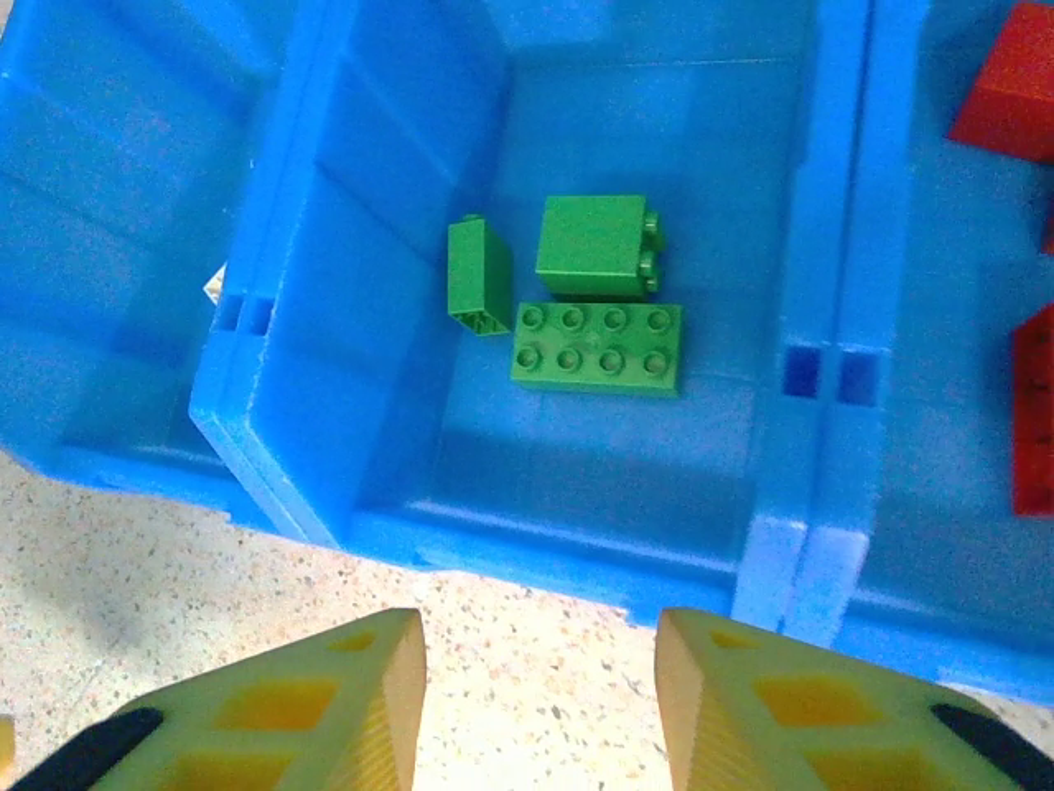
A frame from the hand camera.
In the real world, how wide is the green lego at pixel (616,346)? (in inches)
Roughly 1.3 inches
The green lego at pixel (616,346), length end to end? (in inches)
Roughly 2.5 inches
Find the real distance, not the image one, between the green brick at pixel (478,254) and the green lego at pixel (616,346). (in inches)
Roughly 2.6 inches
Looking at this photo, what's the depth of the green lego at pixel (616,346)? (in inches)
Roughly 9.4 inches
For this image, determine the depth of the green brick at pixel (478,254). (in inches)
Roughly 9.9 inches
